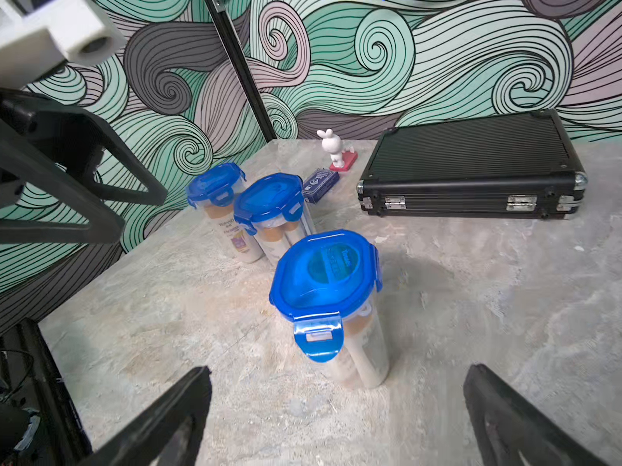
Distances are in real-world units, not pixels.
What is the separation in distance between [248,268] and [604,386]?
0.45 meters

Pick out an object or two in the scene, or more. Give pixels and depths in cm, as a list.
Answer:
- dark-blue card box (319, 183): 55.5 cm
- shut black ribbed briefcase (473, 160): 37.1 cm
- white rabbit figurine (333, 148): 54.7 cm

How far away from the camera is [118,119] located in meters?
0.65

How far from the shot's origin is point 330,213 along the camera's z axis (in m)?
0.50

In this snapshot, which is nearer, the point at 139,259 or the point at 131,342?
the point at 131,342

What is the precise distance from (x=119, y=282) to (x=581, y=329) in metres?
0.72

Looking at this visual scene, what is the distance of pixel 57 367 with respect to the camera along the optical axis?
17.58 inches

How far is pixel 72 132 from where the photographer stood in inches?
9.04

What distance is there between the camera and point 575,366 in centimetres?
22.3

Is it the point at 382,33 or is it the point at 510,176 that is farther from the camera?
the point at 382,33

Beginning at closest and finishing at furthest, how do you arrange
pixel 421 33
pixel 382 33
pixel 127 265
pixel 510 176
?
pixel 510 176, pixel 421 33, pixel 382 33, pixel 127 265

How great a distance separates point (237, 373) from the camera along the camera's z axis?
0.33 meters

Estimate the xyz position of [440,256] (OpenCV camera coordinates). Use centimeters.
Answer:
(18.1, 3.1, 35.1)

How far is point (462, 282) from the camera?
31.6cm

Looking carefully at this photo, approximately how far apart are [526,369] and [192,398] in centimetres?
29.3

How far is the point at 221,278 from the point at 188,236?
0.19 meters

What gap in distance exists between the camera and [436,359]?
0.27 metres

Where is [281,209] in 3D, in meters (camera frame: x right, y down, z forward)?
(-0.033, -0.026, 0.309)
